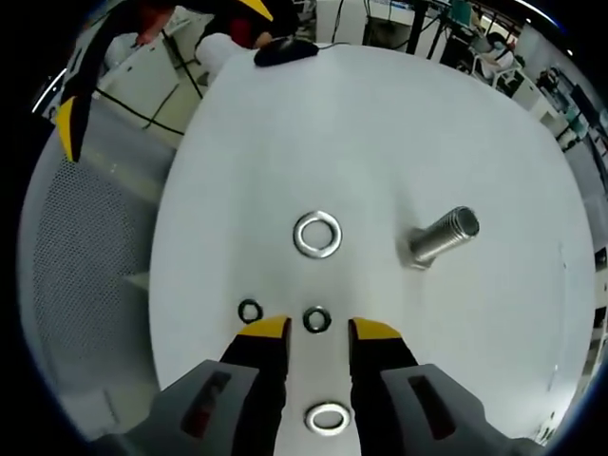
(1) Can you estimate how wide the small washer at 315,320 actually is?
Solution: 1.9 cm
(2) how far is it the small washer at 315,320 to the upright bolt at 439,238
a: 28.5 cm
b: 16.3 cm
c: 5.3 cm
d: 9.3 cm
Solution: d
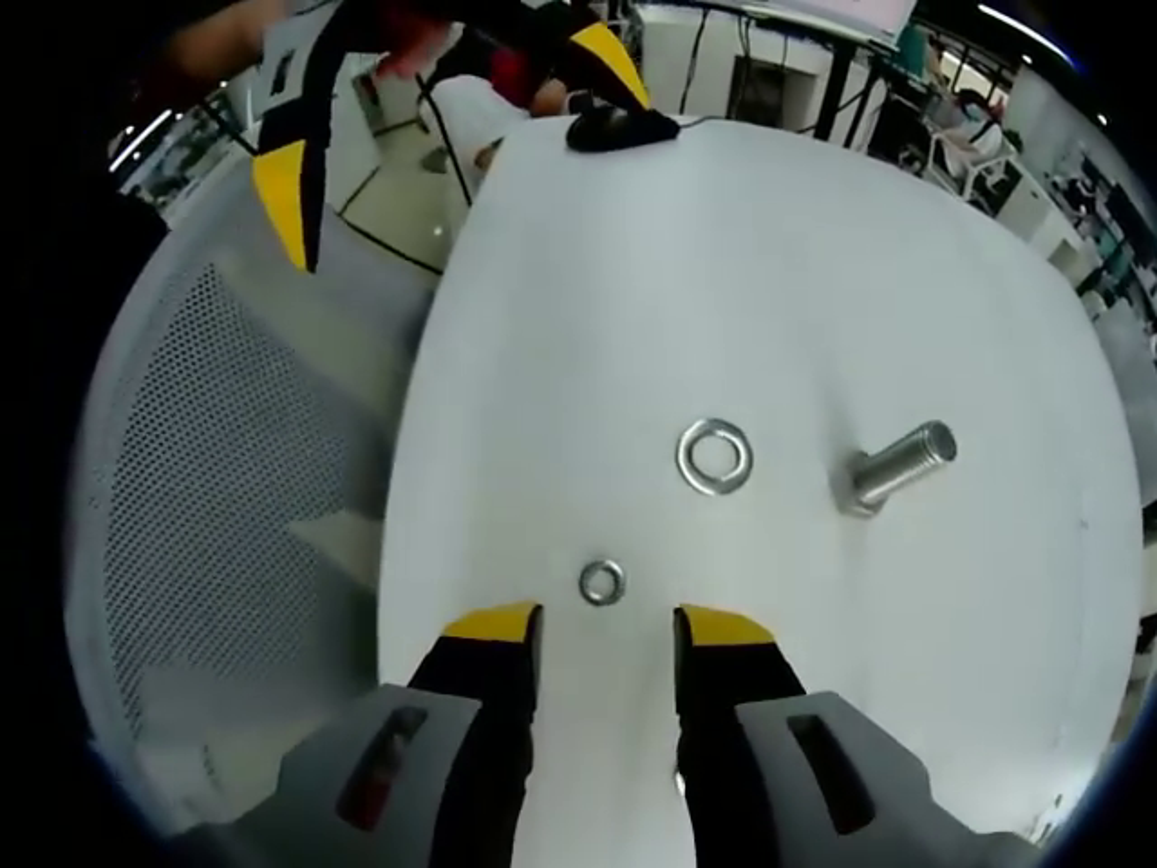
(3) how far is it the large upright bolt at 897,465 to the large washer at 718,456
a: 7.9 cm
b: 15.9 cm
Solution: a
